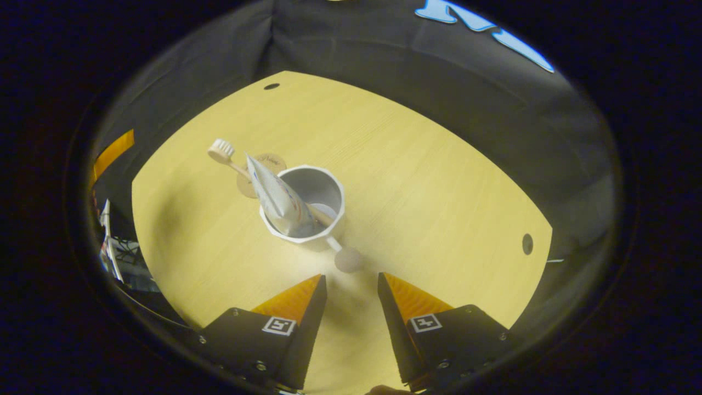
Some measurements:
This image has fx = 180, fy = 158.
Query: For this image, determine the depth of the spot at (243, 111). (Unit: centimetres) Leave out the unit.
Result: 36.9
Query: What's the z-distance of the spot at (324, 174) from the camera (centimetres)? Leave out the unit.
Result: 16.7
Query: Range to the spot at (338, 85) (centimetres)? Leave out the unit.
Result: 43.0
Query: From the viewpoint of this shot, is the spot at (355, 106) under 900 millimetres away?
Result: yes
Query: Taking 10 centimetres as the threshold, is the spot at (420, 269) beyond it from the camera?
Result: yes
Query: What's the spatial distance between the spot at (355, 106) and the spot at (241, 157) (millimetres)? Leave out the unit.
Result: 294
